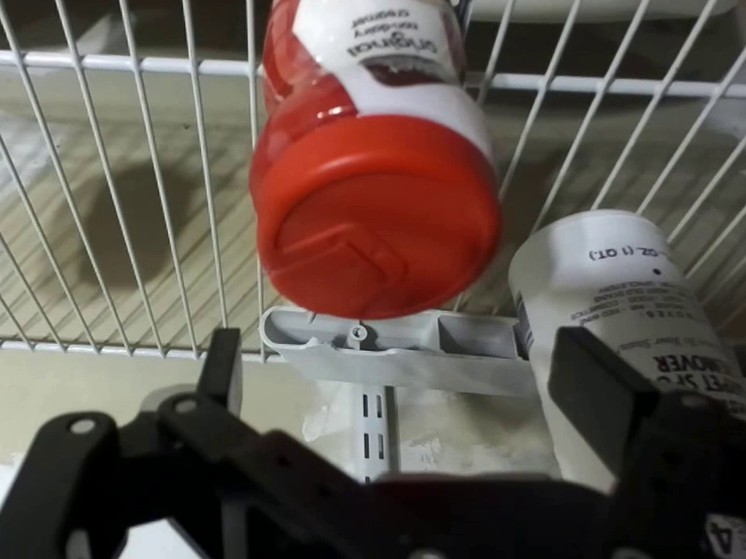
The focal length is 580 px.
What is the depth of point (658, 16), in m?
0.41
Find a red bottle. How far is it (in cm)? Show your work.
Position in the image: (372, 174)
Opposite edges: (254, 154), (490, 154)
Size in the image = 490 − 254 = 236 px
Real size ≈ 5.8 cm
Depth = focal length × real size / size in the image = 580 × 5.8 / 236 = 14.3 cm
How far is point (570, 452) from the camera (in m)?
0.25
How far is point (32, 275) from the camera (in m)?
0.51
